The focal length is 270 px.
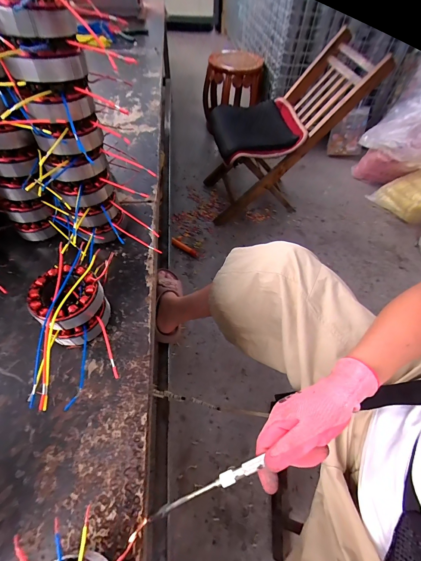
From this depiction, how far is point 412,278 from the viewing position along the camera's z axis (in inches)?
43.28

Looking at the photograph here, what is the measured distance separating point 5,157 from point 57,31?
179mm

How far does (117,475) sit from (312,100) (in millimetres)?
1298

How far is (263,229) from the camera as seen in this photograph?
4.035 feet

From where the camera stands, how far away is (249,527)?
690 millimetres

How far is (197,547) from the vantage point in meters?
0.661

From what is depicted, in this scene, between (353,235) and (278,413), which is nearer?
(278,413)

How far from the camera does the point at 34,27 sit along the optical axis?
0.275 m

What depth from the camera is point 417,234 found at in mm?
1253

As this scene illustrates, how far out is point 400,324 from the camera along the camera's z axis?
13.22 inches

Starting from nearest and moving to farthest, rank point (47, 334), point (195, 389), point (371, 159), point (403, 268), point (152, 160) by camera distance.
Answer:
point (47, 334)
point (152, 160)
point (195, 389)
point (403, 268)
point (371, 159)

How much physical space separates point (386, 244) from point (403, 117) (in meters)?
0.534

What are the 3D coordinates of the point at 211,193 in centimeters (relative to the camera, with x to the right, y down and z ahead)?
(0.5, -44.7, 136.6)

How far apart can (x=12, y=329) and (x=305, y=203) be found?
1.264 meters

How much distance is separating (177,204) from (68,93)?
3.316ft

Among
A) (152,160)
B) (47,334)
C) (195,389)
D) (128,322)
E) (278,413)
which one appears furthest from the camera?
(195,389)

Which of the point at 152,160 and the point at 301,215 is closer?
the point at 152,160

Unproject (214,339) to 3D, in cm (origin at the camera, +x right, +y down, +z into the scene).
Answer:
(1.3, 21.4, 95.8)

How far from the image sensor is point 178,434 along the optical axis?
2.624 feet

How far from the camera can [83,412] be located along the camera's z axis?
33.3 centimetres

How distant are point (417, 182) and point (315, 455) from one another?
1393 mm

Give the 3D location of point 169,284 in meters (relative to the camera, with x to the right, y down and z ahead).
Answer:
(-0.127, 0.011, 0.829)

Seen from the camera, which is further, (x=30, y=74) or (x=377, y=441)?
(x=377, y=441)
